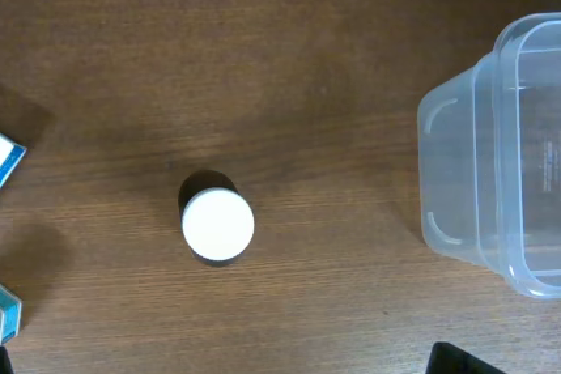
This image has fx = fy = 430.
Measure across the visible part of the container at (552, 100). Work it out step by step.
True span: about 12.9 cm
Opposite edges: (529, 16), (529, 294)
Apparent span = 294 - 16 = 278 px
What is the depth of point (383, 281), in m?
0.29
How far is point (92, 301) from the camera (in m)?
0.28
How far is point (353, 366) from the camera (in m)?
0.29
